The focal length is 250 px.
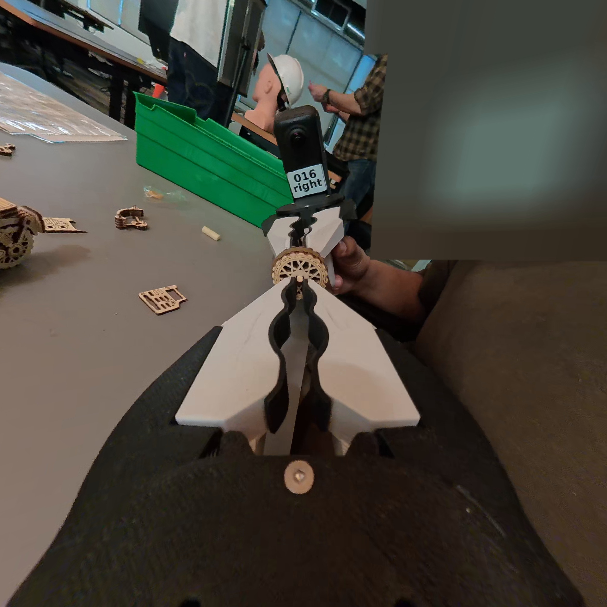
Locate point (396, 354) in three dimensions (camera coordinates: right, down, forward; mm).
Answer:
(31, 17, 84)

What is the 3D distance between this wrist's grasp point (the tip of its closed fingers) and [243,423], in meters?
0.100

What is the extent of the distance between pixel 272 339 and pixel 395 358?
4.2 centimetres

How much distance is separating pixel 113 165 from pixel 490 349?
21.22 inches

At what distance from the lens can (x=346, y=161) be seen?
1.615 meters

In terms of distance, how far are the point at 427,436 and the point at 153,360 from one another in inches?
7.40

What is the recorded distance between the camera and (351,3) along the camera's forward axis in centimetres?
431.2

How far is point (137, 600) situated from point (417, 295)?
0.403m

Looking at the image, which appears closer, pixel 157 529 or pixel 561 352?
pixel 157 529

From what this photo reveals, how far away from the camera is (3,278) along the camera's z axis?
0.181m

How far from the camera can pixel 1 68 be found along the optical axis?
0.488 m

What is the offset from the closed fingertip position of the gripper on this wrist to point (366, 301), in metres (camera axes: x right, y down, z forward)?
(0.092, 0.011, 0.218)

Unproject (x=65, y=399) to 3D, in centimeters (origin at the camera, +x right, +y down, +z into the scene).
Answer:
(-13.5, 5.4, 14.4)

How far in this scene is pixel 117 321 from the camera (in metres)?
0.197

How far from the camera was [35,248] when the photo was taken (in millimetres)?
212

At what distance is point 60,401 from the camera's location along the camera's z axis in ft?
0.468

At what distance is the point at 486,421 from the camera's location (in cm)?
13.8

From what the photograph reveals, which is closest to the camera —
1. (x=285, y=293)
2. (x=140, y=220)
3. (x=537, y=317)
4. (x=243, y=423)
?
(x=243, y=423)

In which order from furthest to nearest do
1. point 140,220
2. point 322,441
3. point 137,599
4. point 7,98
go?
point 7,98
point 140,220
point 322,441
point 137,599

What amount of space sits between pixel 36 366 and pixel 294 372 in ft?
0.582

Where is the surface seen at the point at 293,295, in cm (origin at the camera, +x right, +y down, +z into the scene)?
(-0.5, -0.4, 12.4)

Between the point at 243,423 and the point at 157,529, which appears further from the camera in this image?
the point at 243,423

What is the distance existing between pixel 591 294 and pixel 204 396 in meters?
0.200

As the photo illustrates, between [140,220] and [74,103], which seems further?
[74,103]

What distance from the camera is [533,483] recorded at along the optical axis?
111mm

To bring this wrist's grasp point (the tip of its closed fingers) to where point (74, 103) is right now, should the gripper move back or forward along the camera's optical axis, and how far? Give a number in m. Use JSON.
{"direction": "forward", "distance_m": 0.380}

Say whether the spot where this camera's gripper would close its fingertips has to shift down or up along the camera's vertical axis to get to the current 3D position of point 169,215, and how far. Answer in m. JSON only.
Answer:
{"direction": "up", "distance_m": 0.111}
